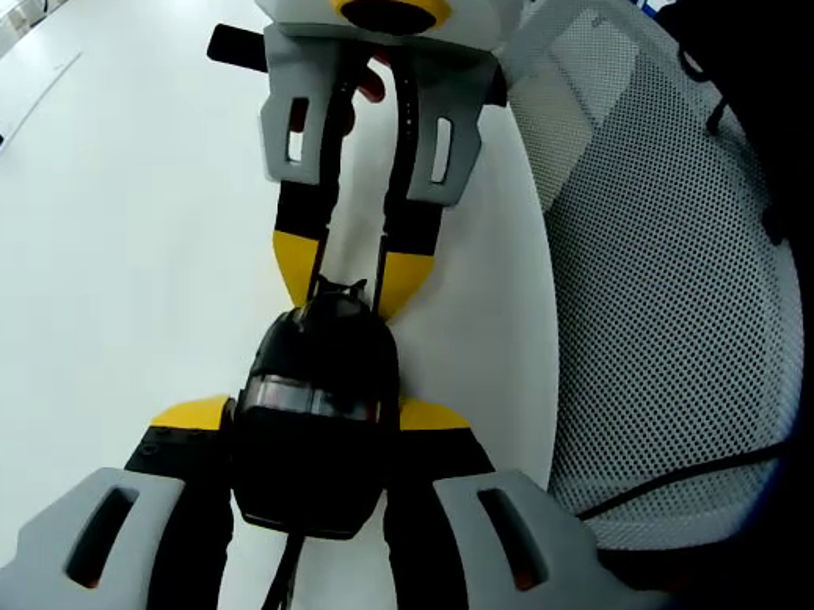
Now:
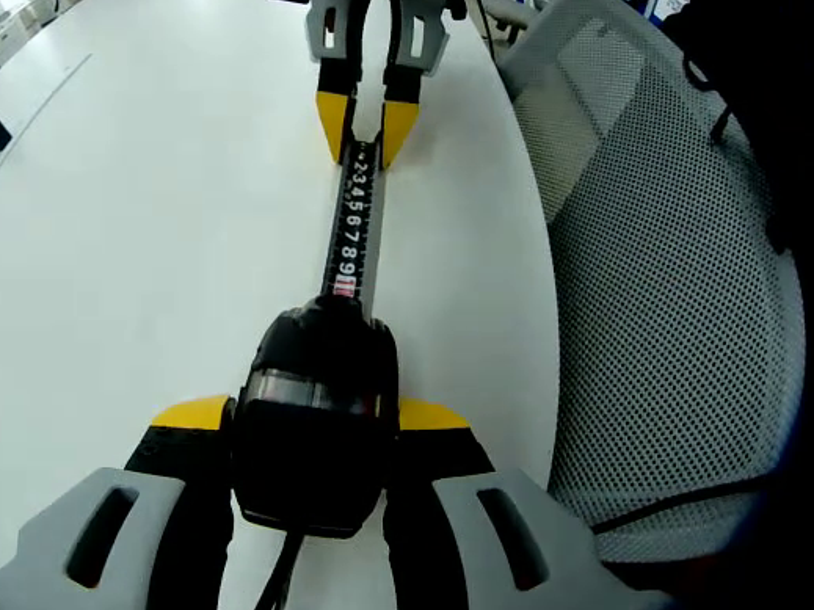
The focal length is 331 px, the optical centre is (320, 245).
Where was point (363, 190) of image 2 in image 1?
moved
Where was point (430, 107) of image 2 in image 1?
hidden
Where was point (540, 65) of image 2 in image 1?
[534, 55]
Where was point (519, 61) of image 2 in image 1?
[514, 52]
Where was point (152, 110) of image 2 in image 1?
[142, 109]
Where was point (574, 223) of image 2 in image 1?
[571, 213]
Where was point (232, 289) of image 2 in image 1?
[226, 288]
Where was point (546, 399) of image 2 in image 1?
[546, 391]
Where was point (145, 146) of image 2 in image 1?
[135, 146]
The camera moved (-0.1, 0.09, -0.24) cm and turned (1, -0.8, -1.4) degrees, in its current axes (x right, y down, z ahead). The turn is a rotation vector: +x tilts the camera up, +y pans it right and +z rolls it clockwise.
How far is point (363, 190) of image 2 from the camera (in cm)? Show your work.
Match in image 1: it moved, so can't triangulate
Depth ≈ 21.0 cm
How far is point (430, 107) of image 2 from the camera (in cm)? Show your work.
Match in image 1: hidden, so can't triangulate
Depth ≈ 26.1 cm
